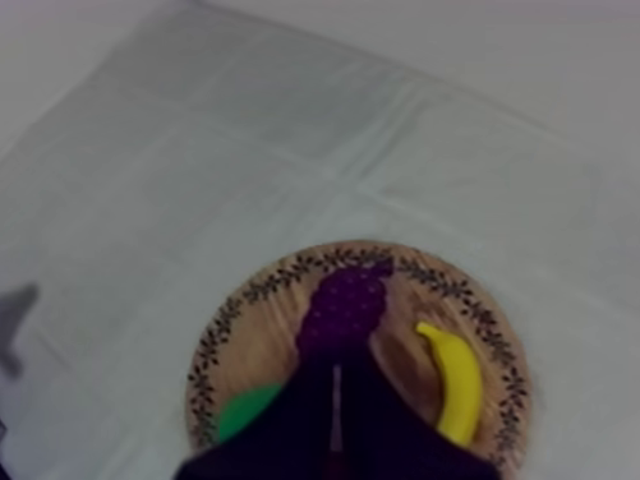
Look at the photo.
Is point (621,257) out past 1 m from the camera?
nope
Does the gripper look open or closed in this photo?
The gripper looks closed, though its dark shape makes it hard to be certain.
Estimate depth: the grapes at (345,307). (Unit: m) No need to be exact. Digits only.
0.43
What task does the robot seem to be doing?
It seems to be picking up or placing items on a round plate.
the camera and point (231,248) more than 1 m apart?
nope
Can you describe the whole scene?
A round, wood-coloured plate with a dark leafy border sits on a pale, creased cloth. On it are a purple bunch of grapes, a yellow banana and a green object that is partly hidden. A dark gripper reaches in from the bottom edge of the photo.
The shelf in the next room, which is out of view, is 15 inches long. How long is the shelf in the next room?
15 inches
